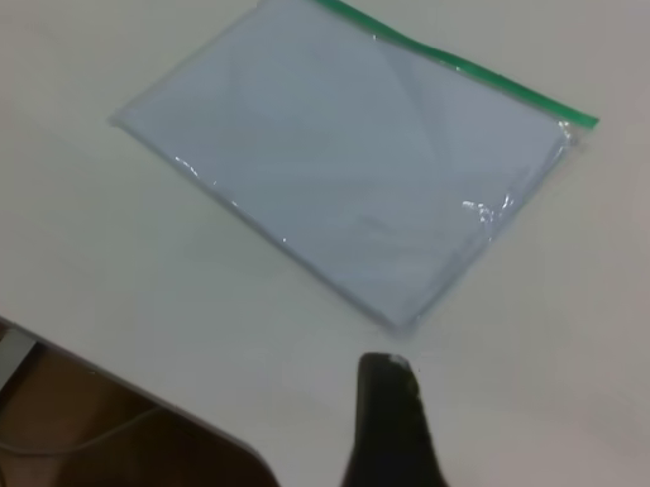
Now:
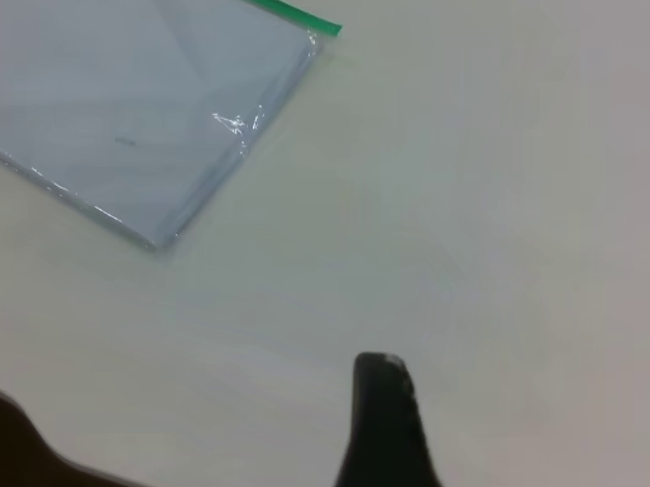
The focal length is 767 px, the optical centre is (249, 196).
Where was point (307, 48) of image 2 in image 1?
[560, 141]
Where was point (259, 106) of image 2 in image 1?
[507, 195]
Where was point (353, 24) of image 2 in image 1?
[611, 115]
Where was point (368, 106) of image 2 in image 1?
[625, 202]
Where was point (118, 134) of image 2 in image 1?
[365, 214]
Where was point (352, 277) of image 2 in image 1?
[600, 382]
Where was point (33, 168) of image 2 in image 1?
[287, 241]
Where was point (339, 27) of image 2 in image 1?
[596, 120]
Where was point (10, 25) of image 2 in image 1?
[274, 108]
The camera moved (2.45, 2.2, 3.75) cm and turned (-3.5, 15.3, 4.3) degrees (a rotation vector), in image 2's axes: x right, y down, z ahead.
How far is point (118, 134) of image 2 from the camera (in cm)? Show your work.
Match in image 1: (365, 214)
Lens distortion: small
Corrected for the turn = (365, 214) rotated by (3.5, -15.3, -4.3) degrees = (158, 166)
Disparity in x = 158 - 118 = 40 px
Pixels from centre = 158 - 249 = -91 px
Depth = (focal length × move right - pixels from centre × move ahead) / disparity = (767 × 2.45 - (-91) × 3.75) / 40 = (1879.15 - (-341.25)) / 40 = 2220.4 / 40 = 55.5 cm
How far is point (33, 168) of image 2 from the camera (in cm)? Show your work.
Match in image 1: (287, 241)
Lens distortion: small
Corrected for the turn = (287, 241) rotated by (3.5, -15.3, -4.3) degrees = (81, 199)
Disparity in x = 81 - 33 = 48 px
Pixels from centre = 81 - 249 = -168 px
Depth = (focal length × move right - pixels from centre × move ahead) / disparity = (767 × 2.45 - (-168) × 3.75) / 48 = (1879.15 - (-630)) / 48 = 2509.15 / 48 = 52.3 cm
